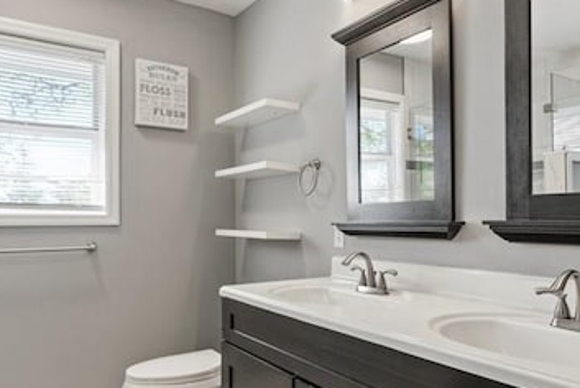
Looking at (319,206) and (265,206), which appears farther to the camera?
(265,206)

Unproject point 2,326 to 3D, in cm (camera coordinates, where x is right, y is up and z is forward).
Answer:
(-140, -65, 254)

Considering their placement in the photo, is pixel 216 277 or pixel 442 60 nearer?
pixel 442 60

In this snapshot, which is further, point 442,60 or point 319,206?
point 319,206

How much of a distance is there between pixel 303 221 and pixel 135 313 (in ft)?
3.64

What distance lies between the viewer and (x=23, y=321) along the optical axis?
2591mm

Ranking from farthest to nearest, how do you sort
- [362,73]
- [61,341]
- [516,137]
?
[61,341], [362,73], [516,137]

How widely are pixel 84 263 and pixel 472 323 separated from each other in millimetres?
2121

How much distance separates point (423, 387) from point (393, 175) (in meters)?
1.05

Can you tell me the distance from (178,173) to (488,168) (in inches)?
75.9

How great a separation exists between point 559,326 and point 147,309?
2263mm

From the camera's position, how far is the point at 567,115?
4.47ft

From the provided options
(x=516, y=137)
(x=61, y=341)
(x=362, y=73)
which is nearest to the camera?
(x=516, y=137)

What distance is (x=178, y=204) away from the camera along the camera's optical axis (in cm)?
300

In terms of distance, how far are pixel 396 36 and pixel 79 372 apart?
2290 mm

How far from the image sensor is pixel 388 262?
1961 mm

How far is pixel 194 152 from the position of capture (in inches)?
121

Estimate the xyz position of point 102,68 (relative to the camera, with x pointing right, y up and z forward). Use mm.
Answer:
(-1006, 675, 2864)

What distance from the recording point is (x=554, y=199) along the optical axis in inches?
53.6

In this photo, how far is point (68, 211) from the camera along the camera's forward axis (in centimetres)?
274

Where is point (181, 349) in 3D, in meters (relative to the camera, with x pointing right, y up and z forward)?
(-0.63, -0.91, 2.95)

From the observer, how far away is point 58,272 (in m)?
2.68

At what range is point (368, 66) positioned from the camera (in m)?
2.10
